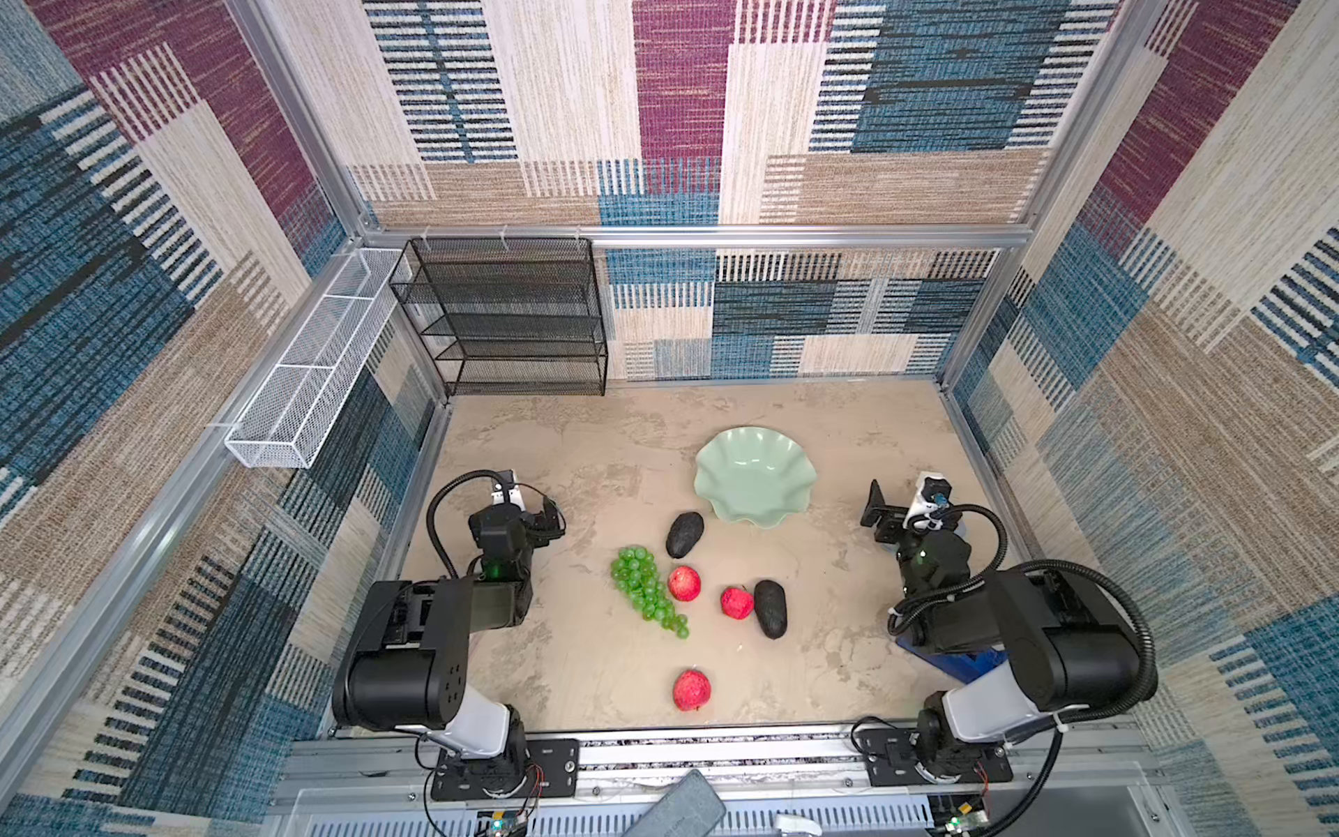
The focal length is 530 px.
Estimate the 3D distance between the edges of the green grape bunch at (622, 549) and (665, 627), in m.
0.15
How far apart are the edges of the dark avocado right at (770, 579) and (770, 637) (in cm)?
9.0
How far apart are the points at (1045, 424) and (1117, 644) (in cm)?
60.2
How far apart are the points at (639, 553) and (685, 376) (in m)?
0.49
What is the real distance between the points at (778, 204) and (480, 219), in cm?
53.6
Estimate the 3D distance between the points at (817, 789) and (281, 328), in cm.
101.0
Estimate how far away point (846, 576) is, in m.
0.94
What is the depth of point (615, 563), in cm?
91.7
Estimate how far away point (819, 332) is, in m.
1.18
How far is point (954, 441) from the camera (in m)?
1.13
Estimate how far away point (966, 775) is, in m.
0.73
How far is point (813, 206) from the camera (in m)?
0.95
